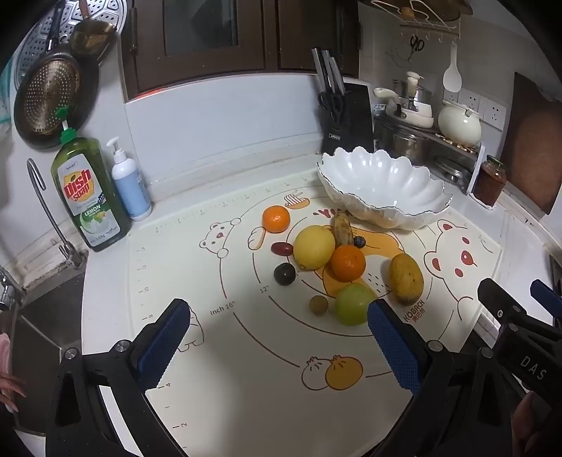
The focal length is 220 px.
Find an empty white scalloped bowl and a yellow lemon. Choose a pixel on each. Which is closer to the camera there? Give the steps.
Empty white scalloped bowl: at (383, 190), depth ~ 45.3 cm
Yellow lemon: at (313, 247), depth ~ 26.6 cm
Compare the depths: 26.6 < 45.3
Closer: yellow lemon
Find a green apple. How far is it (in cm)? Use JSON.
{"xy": [355, 303], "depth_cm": 21.2}
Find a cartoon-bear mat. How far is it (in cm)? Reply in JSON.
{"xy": [246, 369], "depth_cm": 19.7}
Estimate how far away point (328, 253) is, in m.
0.269
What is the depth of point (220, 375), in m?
0.190
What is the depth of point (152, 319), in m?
0.236
